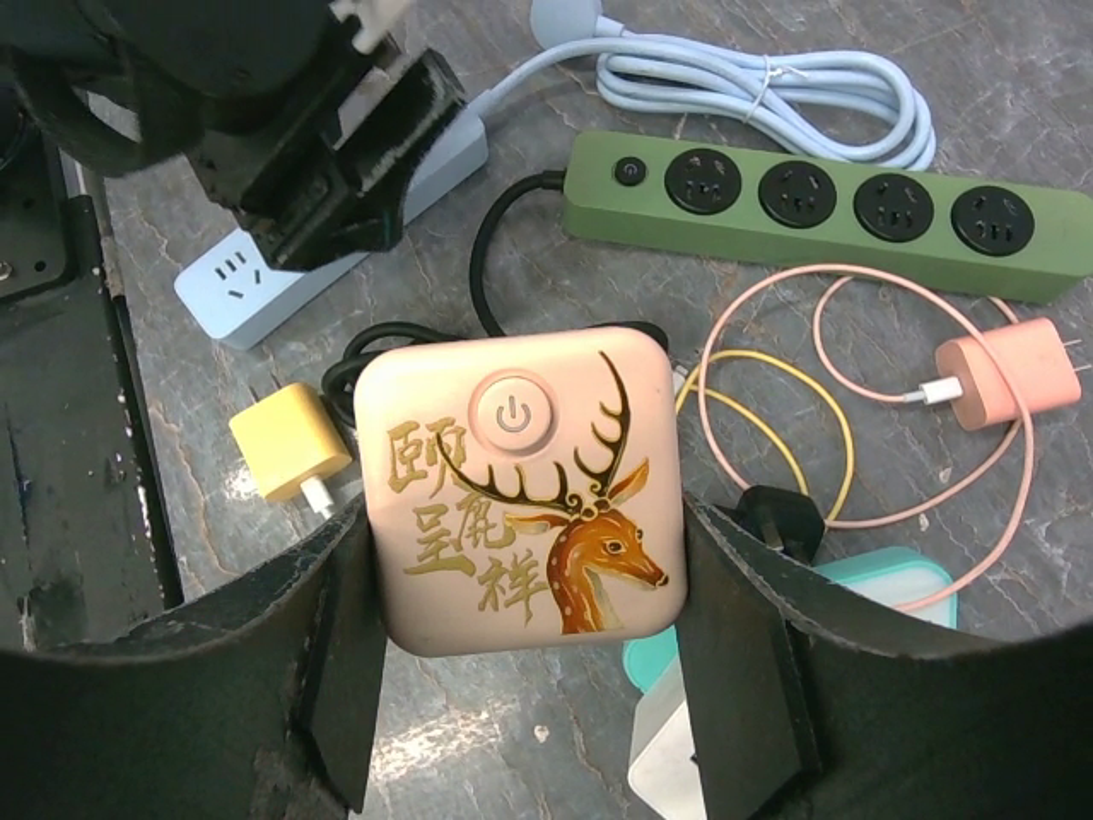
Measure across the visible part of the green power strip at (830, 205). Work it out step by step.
Physical size ≈ 5.0 cm
Endpoints: (823, 262), (837, 161)
Size in pixels = √((837 - 823)² + (262 - 161)²) = 102 px
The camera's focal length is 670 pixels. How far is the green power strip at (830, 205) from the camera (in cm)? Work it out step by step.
Depth = focal length · physical size / size in pixels = 670 · 5.0 / 102 = 32.8 cm
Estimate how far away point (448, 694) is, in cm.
30.9
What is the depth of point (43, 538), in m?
0.33
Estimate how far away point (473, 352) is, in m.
0.12
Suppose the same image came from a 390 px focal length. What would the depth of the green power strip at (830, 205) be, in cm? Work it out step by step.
Depth = focal length · physical size / size in pixels = 390 · 5.0 / 102 = 19.1 cm
